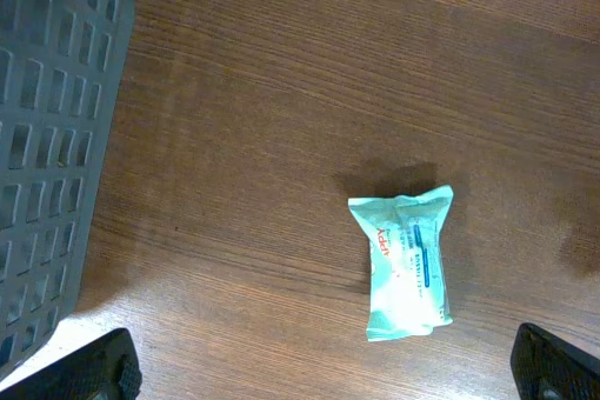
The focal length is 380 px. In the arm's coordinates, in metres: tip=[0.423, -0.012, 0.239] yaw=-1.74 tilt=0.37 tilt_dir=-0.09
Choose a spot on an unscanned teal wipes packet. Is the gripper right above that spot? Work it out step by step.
Unscanned teal wipes packet: at (400, 221)
Where the gripper would land: (335, 226)
Error right in the image ~ 0.053 m
Error up in the image ~ 0.008 m
Image right, in the arm's axes = (cos(yaw), sin(yaw)) = (cos(-1.74), sin(-1.74)) = (-0.168, -0.986)
Image up, in the arm's axes = (-sin(yaw), cos(yaw)) = (0.986, -0.168)
Move = error right * image right + error up * image up = 0.053 * (-0.168, -0.986) + 0.008 * (0.986, -0.168) = (-0.001, -0.054) m
Goal = tip + move = (0.423, -0.012) + (-0.001, -0.054) = (0.422, -0.066) m
Length of the move = sqrt((-0.001)**2 + (-0.054)**2) = 0.054 m
Lined up (within 0.02 m)? 0.054 >= 0.02, so no
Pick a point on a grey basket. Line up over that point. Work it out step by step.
Grey basket: at (37, 48)
Where the gripper would land: (335, 226)
Error right in the image ~ -0.174 m
Error up in the image ~ 0.117 m
Image right, in the arm's axes = (cos(yaw), sin(yaw)) = (cos(-1.74), sin(-1.74)) = (-0.168, -0.986)
Image up, in the arm's axes = (-sin(yaw), cos(yaw)) = (0.986, -0.168)
Move = error right * image right + error up * image up = -0.174 * (-0.168, -0.986) + 0.117 * (0.986, -0.168) = (0.145, 0.152) m
Goal = tip + move = (0.423, -0.012) + (0.145, 0.152) = (0.568, 0.140) m
Length of the move = sqrt(0.145**2 + 0.152**2) = 0.210 m
Lined up before moving (within 0.02 m)? 0.210 >= 0.02, so no
